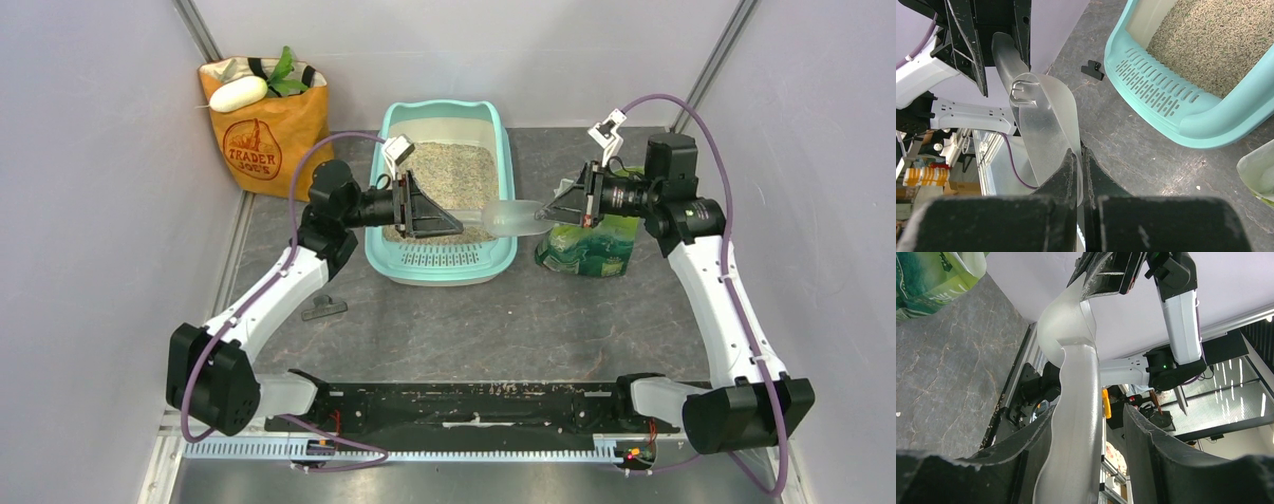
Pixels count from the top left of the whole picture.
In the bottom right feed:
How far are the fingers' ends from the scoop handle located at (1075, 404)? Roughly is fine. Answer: Around 0.02 m
